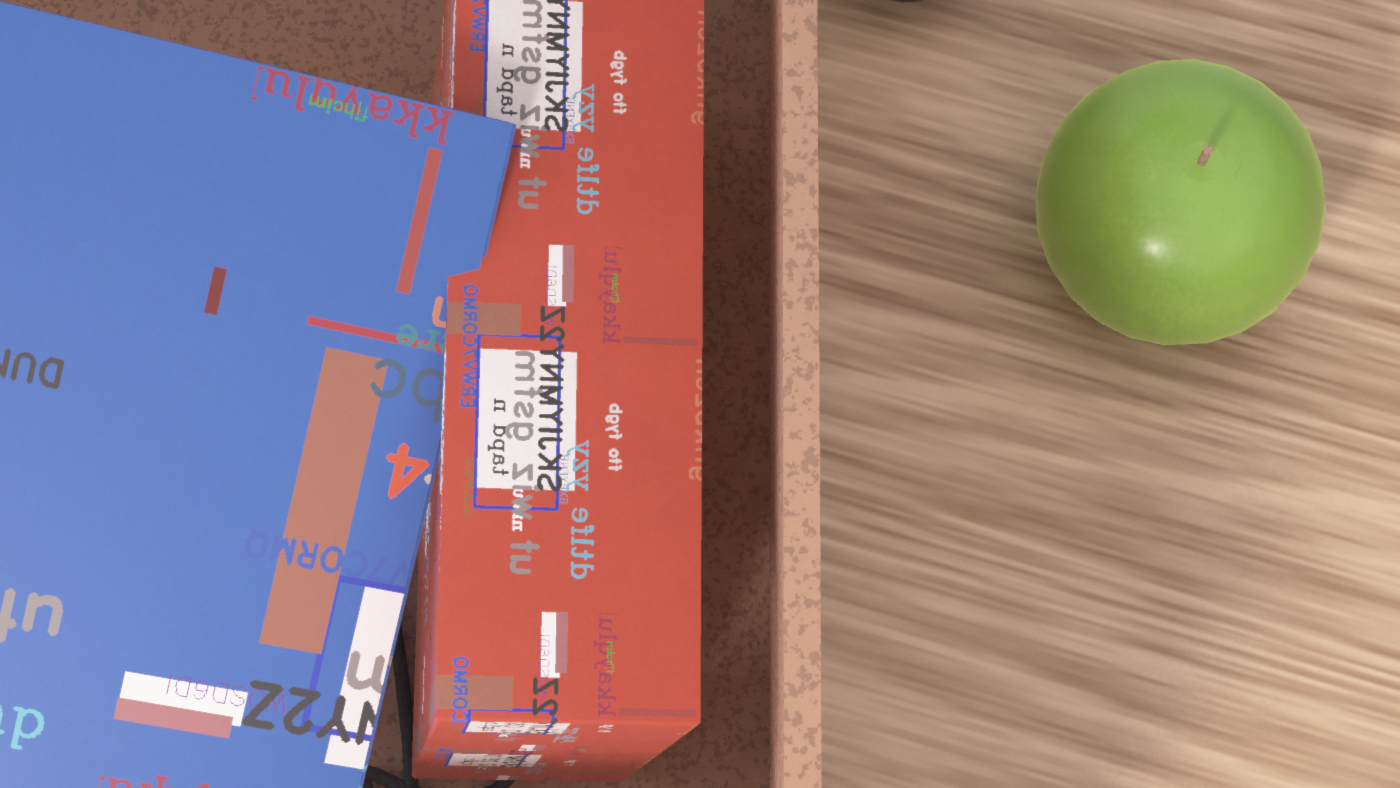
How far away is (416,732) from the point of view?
2.346 ft

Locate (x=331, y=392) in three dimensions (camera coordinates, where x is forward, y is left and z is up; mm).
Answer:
(614, 86, 0)

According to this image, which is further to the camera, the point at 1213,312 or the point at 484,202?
the point at 1213,312

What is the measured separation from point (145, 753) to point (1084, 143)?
1.000 ft

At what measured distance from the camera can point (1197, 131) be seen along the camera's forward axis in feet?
2.356

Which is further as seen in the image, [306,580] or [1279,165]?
[1279,165]

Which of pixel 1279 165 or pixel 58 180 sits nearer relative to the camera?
pixel 58 180

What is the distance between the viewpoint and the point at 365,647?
2.052 feet

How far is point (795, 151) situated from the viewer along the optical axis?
0.566 meters

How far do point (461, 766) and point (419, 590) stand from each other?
5.6cm

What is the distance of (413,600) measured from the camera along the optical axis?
76.3cm

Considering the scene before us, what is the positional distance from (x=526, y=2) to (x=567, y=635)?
0.506 feet

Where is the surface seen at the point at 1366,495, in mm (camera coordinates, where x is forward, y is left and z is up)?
(770, -196, -30)

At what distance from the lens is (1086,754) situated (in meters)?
0.754

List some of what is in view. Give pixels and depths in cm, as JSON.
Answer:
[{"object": "box", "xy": [570, 403], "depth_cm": 61.4}]

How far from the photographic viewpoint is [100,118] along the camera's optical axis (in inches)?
23.33

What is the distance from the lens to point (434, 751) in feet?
2.177

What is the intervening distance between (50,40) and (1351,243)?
1.303ft
